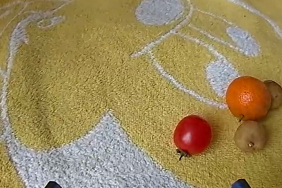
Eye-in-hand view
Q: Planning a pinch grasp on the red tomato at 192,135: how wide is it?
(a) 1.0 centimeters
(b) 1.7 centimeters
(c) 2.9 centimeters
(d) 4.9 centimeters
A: (c) 2.9 centimeters
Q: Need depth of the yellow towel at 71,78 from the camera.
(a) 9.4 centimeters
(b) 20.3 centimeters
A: (b) 20.3 centimeters
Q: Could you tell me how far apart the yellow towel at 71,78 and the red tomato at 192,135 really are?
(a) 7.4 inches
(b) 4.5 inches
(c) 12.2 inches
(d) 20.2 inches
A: (b) 4.5 inches
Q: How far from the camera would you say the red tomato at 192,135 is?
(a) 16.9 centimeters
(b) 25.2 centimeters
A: (a) 16.9 centimeters
